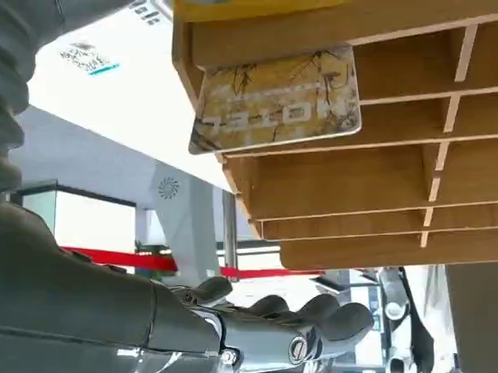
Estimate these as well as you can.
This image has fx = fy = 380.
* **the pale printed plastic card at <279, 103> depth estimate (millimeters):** 126
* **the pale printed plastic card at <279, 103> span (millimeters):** 56
